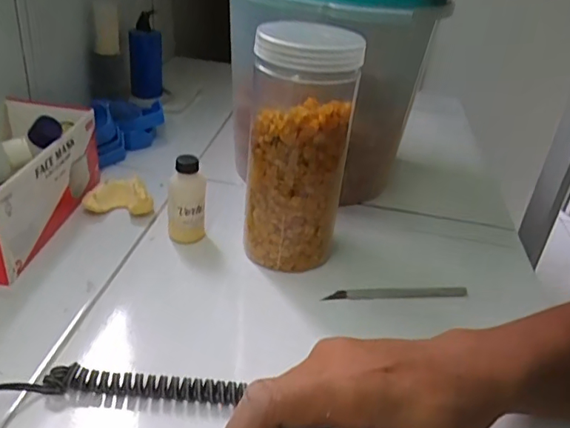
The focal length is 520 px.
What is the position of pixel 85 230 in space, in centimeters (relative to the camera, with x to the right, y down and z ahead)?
(-20.5, 1.7, 53.1)

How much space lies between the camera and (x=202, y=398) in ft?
1.16

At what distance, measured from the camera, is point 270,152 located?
1.428ft

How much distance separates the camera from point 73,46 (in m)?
0.71

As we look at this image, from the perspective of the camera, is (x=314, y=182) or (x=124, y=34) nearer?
(x=314, y=182)

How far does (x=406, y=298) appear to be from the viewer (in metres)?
0.47

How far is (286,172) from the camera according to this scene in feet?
1.43

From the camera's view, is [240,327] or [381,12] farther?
[240,327]

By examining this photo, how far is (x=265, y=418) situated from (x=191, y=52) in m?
1.05

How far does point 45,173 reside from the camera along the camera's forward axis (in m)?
0.47

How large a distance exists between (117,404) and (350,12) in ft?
1.23

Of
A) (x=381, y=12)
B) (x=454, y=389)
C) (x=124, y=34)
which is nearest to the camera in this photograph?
(x=454, y=389)

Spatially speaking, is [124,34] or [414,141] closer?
[124,34]

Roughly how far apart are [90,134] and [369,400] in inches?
17.63

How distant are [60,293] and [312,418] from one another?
1.213ft

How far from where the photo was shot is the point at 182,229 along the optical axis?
1.667ft

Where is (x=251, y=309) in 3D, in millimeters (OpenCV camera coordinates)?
(-33, 94, 513)

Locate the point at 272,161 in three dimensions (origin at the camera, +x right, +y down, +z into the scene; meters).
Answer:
(-0.011, -0.044, 0.435)

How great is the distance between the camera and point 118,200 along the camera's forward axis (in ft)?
1.81

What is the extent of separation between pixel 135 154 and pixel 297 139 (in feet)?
1.06

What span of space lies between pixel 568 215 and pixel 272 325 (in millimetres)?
2328

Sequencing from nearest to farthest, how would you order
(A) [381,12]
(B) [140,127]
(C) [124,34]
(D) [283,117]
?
1. (D) [283,117]
2. (A) [381,12]
3. (B) [140,127]
4. (C) [124,34]

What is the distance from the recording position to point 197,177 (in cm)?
48.5
